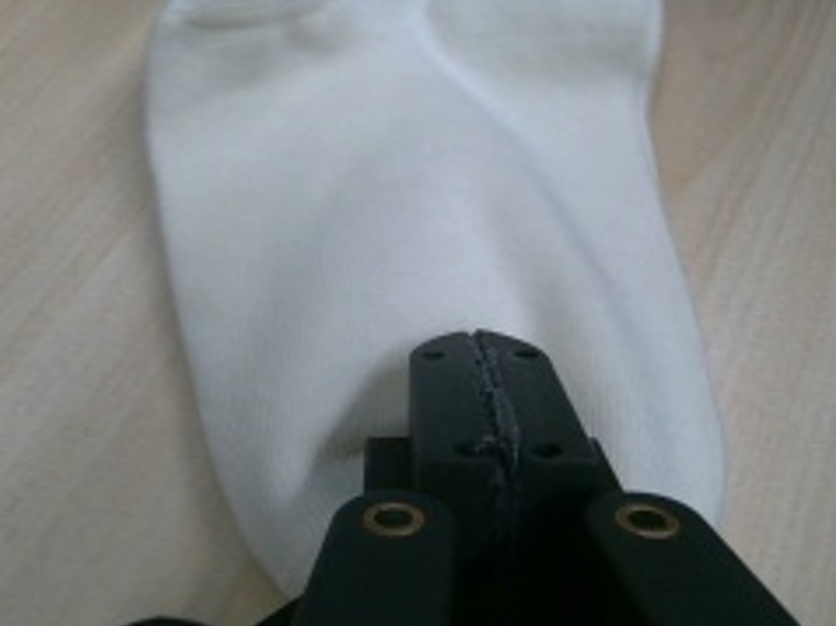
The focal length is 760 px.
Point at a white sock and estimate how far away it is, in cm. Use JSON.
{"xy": [404, 68], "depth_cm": 11.6}
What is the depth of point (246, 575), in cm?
10.1
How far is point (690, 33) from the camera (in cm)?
16.2
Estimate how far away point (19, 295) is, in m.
0.113
